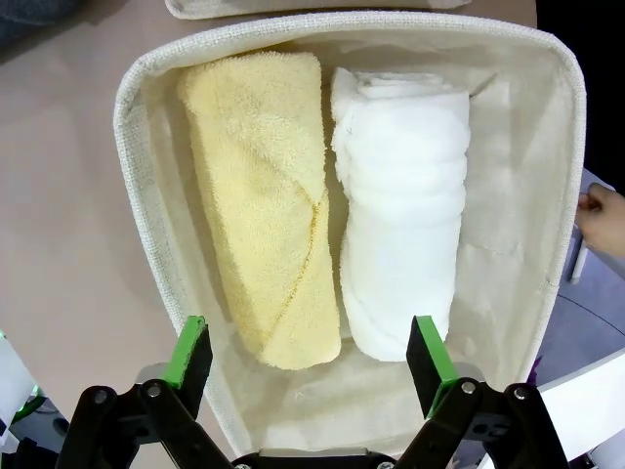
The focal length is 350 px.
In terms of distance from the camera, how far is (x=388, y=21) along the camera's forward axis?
11.8 cm

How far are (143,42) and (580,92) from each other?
10.61 inches

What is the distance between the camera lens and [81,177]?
0.235 meters

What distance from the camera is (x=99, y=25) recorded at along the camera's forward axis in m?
0.185

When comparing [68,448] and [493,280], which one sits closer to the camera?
[68,448]

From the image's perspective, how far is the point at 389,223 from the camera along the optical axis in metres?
0.201

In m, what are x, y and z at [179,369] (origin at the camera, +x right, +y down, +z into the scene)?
(-0.043, 0.041, 0.104)

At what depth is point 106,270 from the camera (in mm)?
274

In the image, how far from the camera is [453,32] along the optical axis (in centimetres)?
12.7

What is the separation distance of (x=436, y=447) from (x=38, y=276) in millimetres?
357

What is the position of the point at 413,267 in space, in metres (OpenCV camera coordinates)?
(0.062, 0.015, 0.215)

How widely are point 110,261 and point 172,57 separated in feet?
0.699

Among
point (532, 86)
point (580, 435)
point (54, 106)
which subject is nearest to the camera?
point (532, 86)

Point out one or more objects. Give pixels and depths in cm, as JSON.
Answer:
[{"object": "rolled yellow terry towel", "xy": [260, 195], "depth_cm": 18.5}, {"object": "rolled white terry towel", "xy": [404, 216], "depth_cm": 19.5}]

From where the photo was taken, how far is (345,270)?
24.8cm

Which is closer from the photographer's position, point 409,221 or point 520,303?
point 409,221

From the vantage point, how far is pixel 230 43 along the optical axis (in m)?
0.124

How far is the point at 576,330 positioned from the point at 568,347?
4.41 inches
